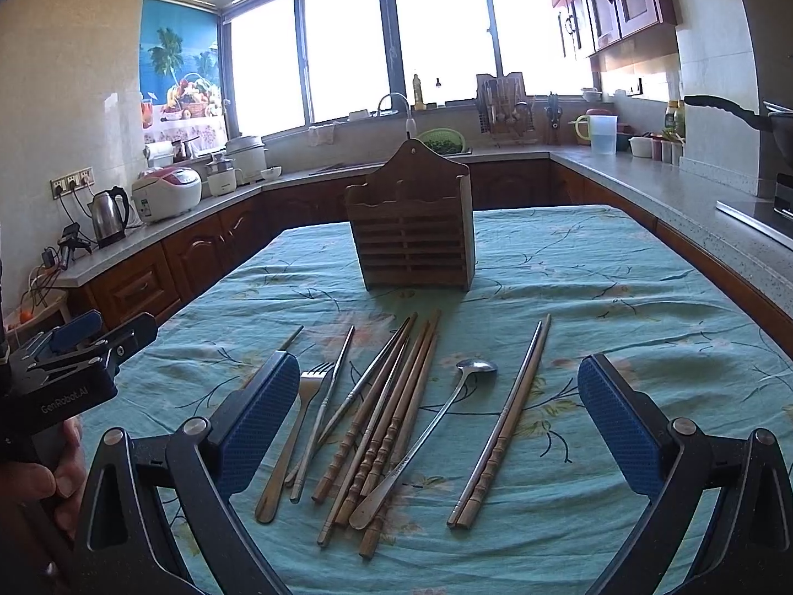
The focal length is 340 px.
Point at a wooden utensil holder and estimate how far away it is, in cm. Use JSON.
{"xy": [409, 215], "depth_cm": 37.0}
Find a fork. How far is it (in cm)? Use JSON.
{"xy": [311, 379], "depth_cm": 25.3}
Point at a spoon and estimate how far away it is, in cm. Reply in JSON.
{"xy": [369, 506], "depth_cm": 14.7}
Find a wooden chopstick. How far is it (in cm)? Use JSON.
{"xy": [498, 454], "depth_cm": 17.7}
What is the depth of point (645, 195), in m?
0.514
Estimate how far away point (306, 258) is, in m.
0.550
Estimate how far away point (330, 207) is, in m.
1.459
